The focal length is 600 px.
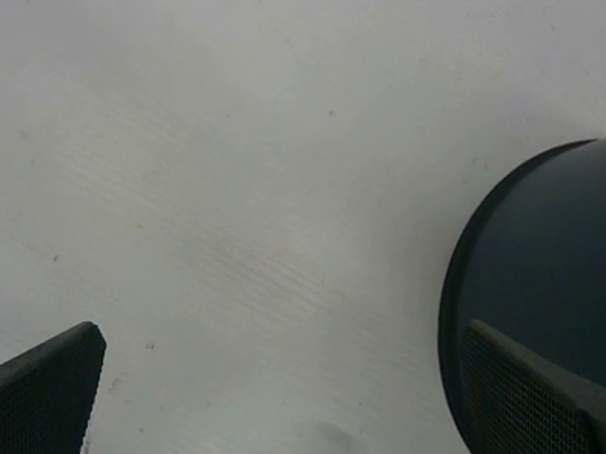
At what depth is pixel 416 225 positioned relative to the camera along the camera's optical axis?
0.329 metres

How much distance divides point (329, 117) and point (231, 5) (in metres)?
0.078

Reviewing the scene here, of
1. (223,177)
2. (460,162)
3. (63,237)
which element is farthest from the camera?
(460,162)

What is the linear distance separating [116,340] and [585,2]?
0.338 meters

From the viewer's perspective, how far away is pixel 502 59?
0.355 meters

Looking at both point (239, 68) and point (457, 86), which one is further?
point (457, 86)

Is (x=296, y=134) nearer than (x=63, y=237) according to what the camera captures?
No

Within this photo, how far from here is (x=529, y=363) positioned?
0.370 ft

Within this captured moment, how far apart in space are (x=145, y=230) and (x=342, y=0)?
0.165 m

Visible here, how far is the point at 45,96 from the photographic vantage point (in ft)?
0.969

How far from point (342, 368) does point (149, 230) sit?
0.121 metres

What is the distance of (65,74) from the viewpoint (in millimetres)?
299

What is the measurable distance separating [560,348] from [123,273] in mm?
200

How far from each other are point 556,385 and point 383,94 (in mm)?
256

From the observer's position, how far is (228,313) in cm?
30.0

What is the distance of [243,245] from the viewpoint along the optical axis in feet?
1.006

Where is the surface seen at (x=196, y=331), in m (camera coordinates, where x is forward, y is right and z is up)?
(0.296, -0.053, -0.052)

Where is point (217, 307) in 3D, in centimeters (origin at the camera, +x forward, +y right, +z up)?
(29.9, -4.3, -4.0)

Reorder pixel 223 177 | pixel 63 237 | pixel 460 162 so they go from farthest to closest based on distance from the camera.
pixel 460 162, pixel 223 177, pixel 63 237

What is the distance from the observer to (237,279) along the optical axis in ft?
0.996

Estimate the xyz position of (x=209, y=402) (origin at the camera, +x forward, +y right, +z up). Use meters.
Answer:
(0.292, -0.046, -0.087)

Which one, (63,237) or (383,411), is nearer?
(63,237)

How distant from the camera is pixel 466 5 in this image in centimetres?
35.4
